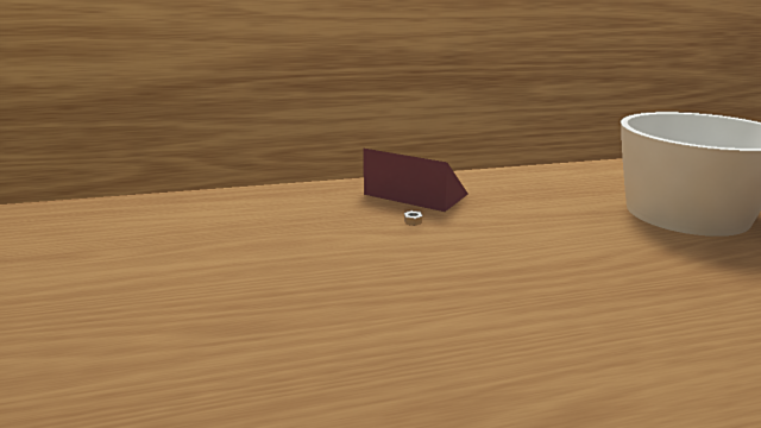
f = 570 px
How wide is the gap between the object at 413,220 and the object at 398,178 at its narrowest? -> roughly 0.027 meters
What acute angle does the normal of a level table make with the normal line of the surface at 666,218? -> roughly 77°
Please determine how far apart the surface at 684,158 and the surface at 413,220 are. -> roughly 0.202 meters
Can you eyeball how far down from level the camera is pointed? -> roughly 22°
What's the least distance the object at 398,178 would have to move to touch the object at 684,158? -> roughly 0.131 meters
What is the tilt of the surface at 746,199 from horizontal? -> roughly 77°
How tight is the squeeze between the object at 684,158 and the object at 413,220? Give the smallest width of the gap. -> roughly 0.172 meters
